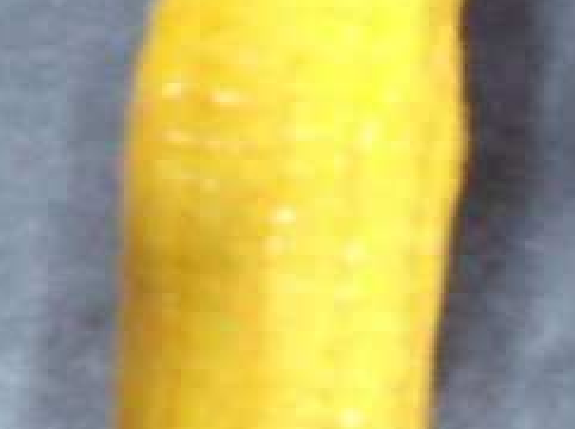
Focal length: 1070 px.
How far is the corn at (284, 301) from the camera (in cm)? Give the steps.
True span ≈ 3.7 cm
Endpoints: (123, 289), (439, 314)
Span in the image = √((439 − 123)² + (314 − 289)²) = 317 px
Distance = focal length × true span / span in the image = 1070 × 3.7 / 317 = 12.5 cm
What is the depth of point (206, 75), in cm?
11.5
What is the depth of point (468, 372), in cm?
15.3
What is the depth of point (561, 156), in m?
0.147
